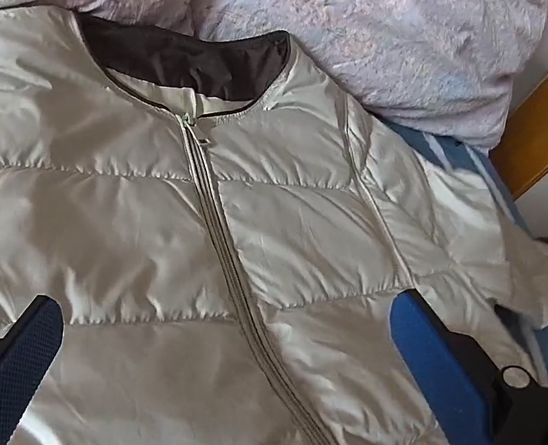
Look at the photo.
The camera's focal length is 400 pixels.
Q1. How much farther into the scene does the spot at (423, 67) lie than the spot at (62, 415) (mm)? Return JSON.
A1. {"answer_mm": 292}

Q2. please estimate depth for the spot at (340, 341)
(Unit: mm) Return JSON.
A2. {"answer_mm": 214}

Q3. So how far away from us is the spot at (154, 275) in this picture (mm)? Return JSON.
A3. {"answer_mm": 192}

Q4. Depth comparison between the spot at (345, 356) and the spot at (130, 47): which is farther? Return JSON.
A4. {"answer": "spot at (130, 47)"}

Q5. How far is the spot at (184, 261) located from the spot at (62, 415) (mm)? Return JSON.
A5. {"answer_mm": 107}

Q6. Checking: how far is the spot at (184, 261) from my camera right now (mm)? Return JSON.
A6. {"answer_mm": 207}

